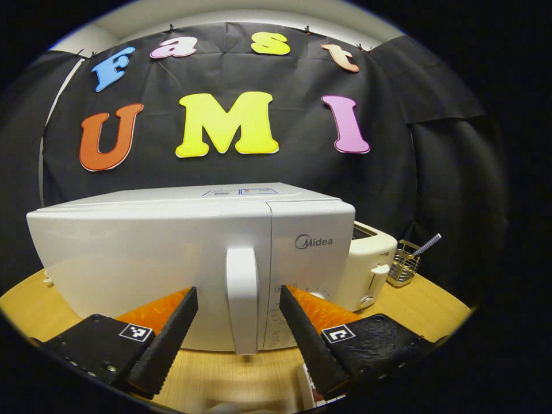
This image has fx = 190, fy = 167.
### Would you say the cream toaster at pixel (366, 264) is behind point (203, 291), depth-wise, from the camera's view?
yep

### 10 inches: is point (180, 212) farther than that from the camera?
nope

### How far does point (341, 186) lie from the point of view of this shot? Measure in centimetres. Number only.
65.1

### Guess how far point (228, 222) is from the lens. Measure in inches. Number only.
4.8

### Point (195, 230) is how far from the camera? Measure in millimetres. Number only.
119

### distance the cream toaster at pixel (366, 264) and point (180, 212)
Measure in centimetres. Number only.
25.6

